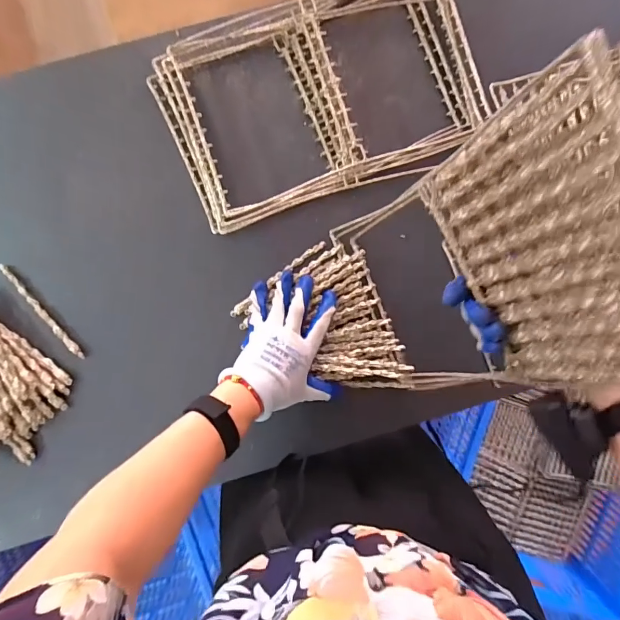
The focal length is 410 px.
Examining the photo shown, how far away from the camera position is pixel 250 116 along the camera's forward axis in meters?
0.534

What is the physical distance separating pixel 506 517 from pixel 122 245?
1104 mm

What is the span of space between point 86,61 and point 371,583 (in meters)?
0.609

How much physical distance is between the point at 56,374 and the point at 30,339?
0.187 ft

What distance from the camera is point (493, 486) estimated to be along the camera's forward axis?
41.11 inches

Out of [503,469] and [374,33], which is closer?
[374,33]

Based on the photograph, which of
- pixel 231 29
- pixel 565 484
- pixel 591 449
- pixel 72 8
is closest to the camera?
pixel 591 449

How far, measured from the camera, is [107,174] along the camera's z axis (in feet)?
1.793

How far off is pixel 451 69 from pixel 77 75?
0.470m

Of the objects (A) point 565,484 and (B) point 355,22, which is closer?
(B) point 355,22

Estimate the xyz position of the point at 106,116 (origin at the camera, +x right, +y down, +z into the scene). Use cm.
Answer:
(-25.9, -24.8, 52.2)

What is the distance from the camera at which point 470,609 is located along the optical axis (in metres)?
0.218

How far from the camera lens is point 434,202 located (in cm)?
37.3

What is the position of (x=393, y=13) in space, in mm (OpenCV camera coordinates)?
(111, -392, 514)

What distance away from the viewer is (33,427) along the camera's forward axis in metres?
0.556

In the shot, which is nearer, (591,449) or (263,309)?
(591,449)

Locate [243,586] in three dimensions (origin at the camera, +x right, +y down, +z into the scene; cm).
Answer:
(-4.2, 17.5, 26.9)

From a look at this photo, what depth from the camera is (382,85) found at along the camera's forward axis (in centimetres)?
52.8

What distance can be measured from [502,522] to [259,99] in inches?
44.34

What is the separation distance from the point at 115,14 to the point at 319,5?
983mm

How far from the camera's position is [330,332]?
1.732 ft

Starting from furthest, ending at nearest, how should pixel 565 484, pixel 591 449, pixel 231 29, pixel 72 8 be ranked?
1. pixel 72 8
2. pixel 565 484
3. pixel 231 29
4. pixel 591 449

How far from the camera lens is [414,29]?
1.692 ft
